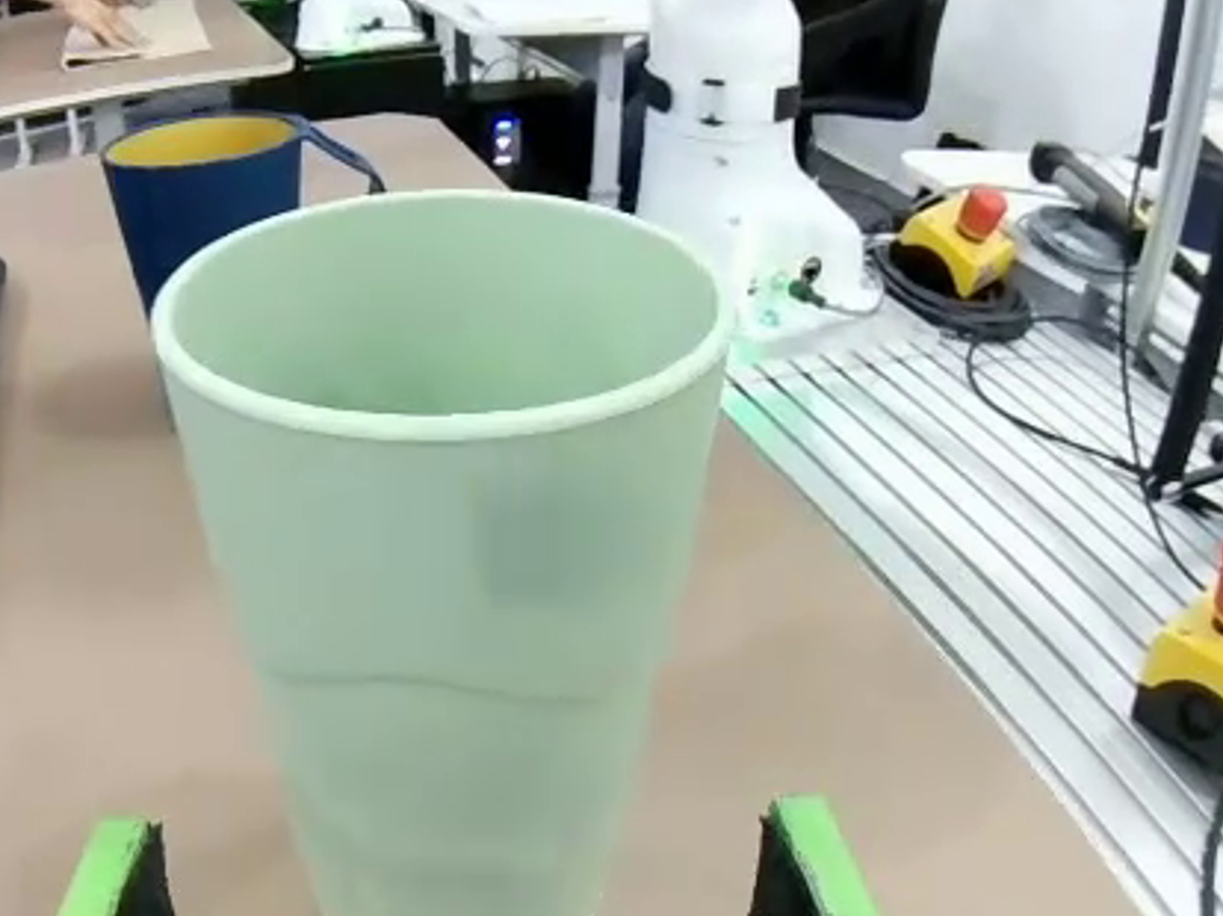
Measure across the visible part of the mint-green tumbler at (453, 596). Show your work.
Real size ≈ 7.0 cm
Opposite edges: (250, 650), (693, 534)
Apparent size = sqrt((693 - 250)^2 + (650 - 534)^2) = 458 px
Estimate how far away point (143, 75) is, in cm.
154.4
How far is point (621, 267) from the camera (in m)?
0.182
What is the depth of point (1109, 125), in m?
2.254
